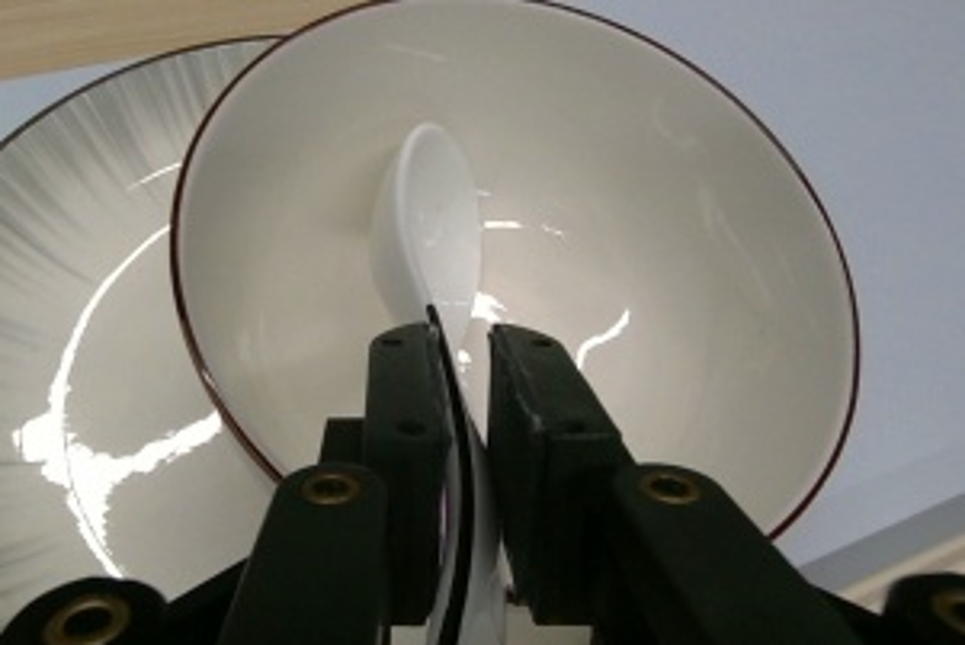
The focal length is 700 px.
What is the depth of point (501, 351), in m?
0.105
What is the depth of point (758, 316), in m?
0.132
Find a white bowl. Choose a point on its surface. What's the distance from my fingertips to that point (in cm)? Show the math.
Where the fingertips would meet: pixel (472, 431), depth ≈ 11.4 cm
White bowl: pixel (565, 110), depth ≈ 14.7 cm
Forward = object depth - fingertip depth = 14.7 - 11.4 = 3.3 cm
Right of the fingertips ≈ 2.3 cm
Down from the fingertips ≈ -6.6 cm
Distance = sqrt(forward^2 + right^2 + down^2) = sqrt(3.3^2 + 2.3^2 + (-6.6)^2) = 7.7 cm
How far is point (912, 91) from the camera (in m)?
0.249
